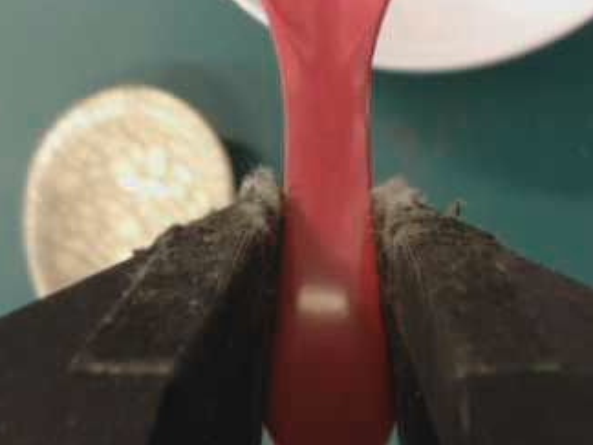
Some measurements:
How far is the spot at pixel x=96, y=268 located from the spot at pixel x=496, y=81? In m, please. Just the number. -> 0.142
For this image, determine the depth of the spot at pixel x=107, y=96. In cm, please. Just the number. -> 36.7
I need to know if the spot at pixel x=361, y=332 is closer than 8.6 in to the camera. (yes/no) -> yes
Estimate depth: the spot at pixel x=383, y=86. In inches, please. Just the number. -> 15.3
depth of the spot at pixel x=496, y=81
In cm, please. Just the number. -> 38.5
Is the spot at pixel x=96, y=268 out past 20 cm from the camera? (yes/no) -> yes
